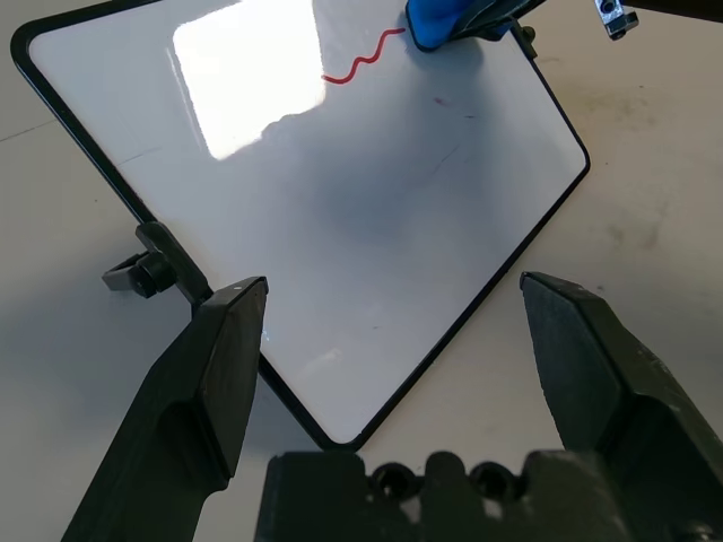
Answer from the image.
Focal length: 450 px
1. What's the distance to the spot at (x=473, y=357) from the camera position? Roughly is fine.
13 cm.
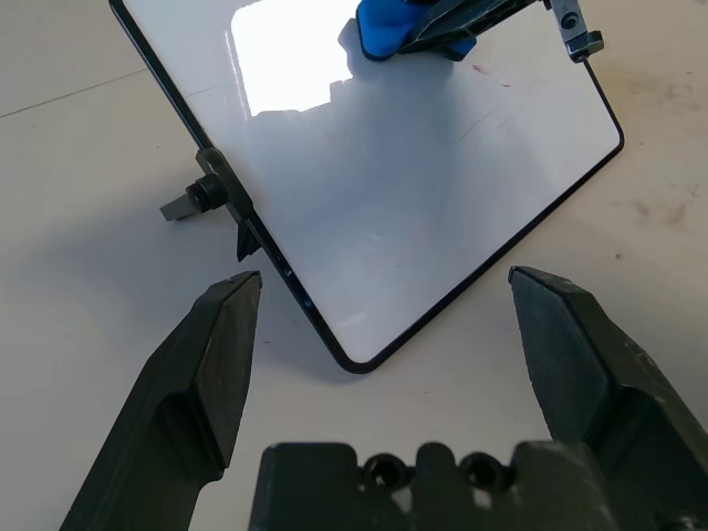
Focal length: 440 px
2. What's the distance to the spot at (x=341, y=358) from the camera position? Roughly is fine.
11 cm.
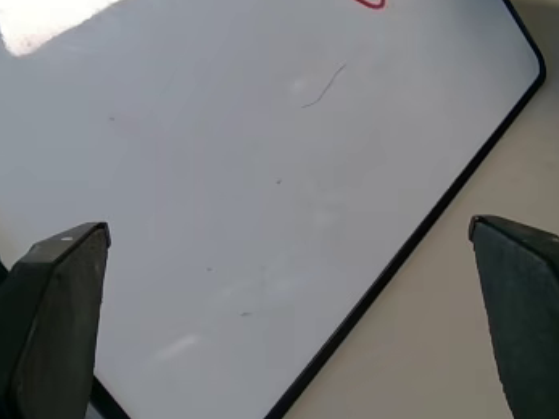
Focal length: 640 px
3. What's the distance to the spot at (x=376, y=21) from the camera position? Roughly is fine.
16 cm.
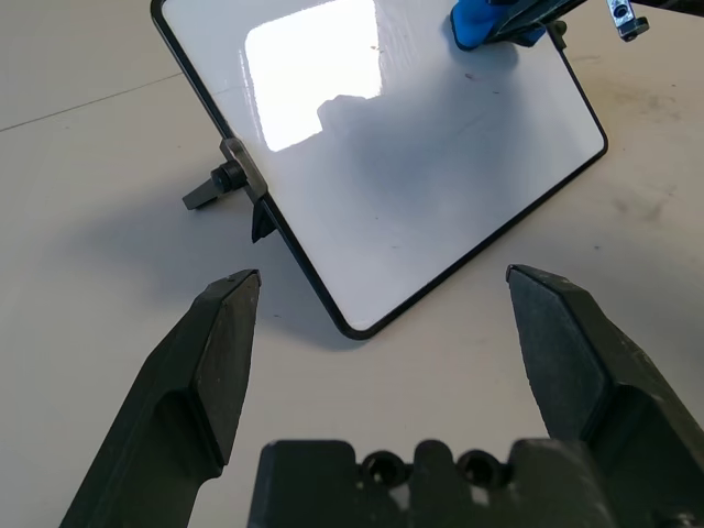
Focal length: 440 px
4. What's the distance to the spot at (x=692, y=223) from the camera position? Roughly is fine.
19 cm.
